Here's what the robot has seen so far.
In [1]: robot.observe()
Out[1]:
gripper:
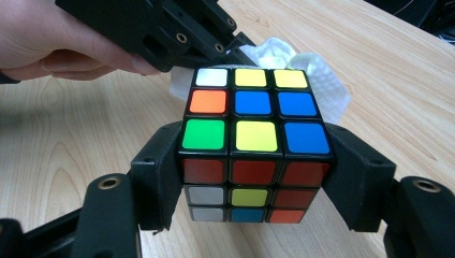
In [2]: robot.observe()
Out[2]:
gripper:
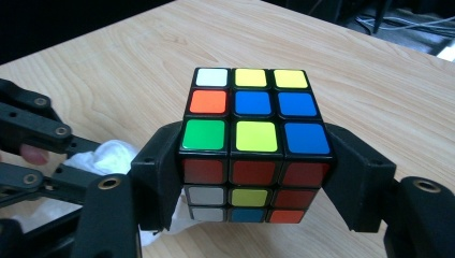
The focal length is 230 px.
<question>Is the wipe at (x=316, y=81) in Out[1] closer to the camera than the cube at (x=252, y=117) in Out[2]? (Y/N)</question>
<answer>N</answer>
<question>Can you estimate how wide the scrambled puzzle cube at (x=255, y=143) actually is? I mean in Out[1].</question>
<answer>5.1cm</answer>
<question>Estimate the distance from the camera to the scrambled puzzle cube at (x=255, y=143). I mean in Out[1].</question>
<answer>7.8cm</answer>
